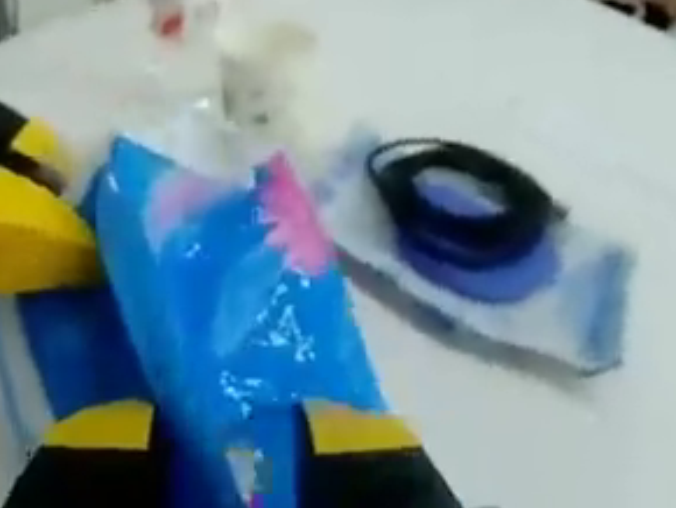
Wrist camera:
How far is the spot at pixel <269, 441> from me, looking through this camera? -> Somewhere near 11.0cm.
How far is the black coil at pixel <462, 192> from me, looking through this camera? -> Somewhere near 31.0cm.
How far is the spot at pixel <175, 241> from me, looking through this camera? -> Somewhere near 11.3cm.
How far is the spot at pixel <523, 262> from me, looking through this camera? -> Somewhere near 26.8cm.
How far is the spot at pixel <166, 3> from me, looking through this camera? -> Somewhere near 29.3cm.
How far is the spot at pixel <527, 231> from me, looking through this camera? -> Somewhere near 26.3cm.
